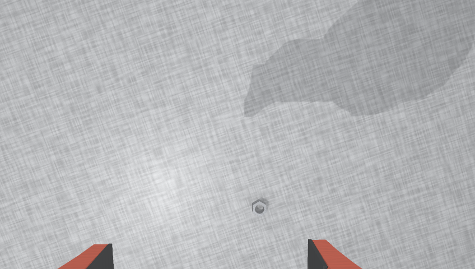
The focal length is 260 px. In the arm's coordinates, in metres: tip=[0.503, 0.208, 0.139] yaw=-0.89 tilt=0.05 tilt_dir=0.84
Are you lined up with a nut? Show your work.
Nut: pixel (261, 212)
Where the gripper would land: (225, 170)
Gap right in the picture ~ 0.042 m
Gap up in the picture ~ -0.048 m
Picture right, in the arm's axes = (cos(yaw), sin(yaw)) = (cos(-0.89), sin(-0.89)) = (0.629, -0.777)
Picture up, in the arm's axes = (-sin(yaw), cos(yaw)) = (0.777, 0.629)
Move = gap right * picture right + gap up * picture up = 0.042 * (0.629, -0.777) + (-0.048) * (0.777, 0.629) = (-0.011, -0.063) m
New position = tip + move = (0.503, 0.208) + (-0.011, -0.063) = (0.492, 0.145) m
Distance to move = sqrt((-0.011)**2 + (-0.063)**2) = 0.064 m
Lined up (within 0.02 m)? 0.064 >= 0.02, so no
